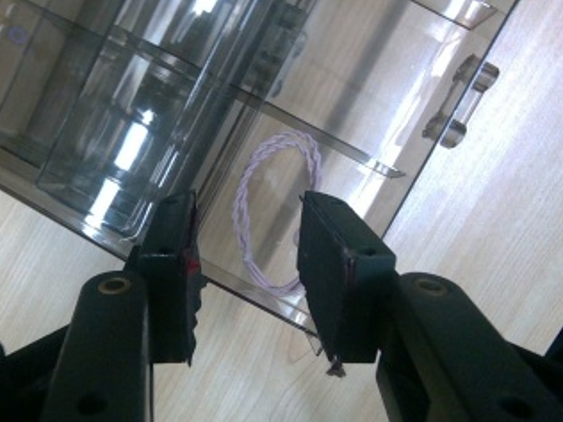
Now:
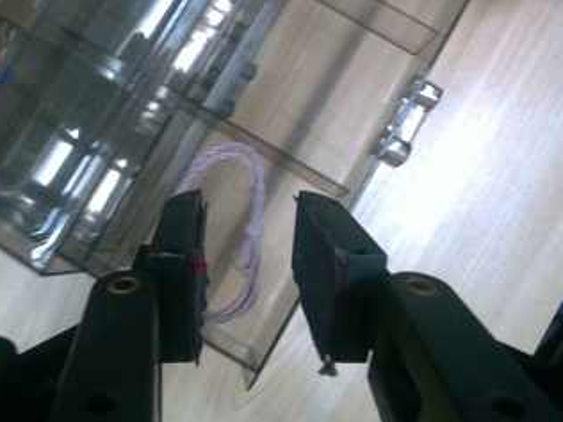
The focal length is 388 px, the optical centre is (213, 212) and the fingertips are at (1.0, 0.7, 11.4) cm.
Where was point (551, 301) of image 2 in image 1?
out of view
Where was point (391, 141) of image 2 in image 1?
[447, 127]
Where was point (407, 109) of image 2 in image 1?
[463, 93]
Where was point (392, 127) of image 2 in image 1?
[447, 112]
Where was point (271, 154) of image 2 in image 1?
[327, 140]
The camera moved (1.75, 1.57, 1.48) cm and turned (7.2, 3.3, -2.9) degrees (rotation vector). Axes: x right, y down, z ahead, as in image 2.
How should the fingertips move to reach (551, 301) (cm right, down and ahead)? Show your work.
Same point in image 1: out of view, so can't triangulate
Depth ≈ 21.5 cm
Right of the camera ≈ 18.9 cm
Down from the camera ≈ 5.0 cm
From the fingertips = (right, down, depth) − fingertips = (18.9, 5.0, 21.5) − (1.0, 0.7, 11.4) = (17.9, 4.3, 10.1) cm
Between the fingers? no
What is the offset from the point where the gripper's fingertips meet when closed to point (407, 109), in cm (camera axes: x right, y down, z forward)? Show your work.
Same point in image 1: (463, 93)
Lens distortion: small
Without the rotation = (463, 93) rotated by (-7.2, -3.3, 2.9) degrees = (430, 159)
Parallax in y = 159 − 109 = 50 px
Pixels from centre = 159 − 212 = -53 px
Depth = (focal length × move down − pixels from centre × move ahead) / parallax = (388 × 1.57 − (-53) × 1.48) / 50 = (609.16 − (-78.44)) / 50 = 687.6 / 50 = 13.8 cm
Right of the camera = (x − centre x) × depth / focal length = (407 − 213) × 13.8 / 388 = 6.9 cm
Down from the camera = (y − centre y) × depth / focal length = (109 − 212) × 13.8 / 388 = -3.7 cm
From the fingertips = (right, down, depth) − fingertips = (6.9, -3.7, 13.8) − (1.0, 0.7, 11.4) = (5.9, -4.4, 2.4) cm
Between the fingers? no
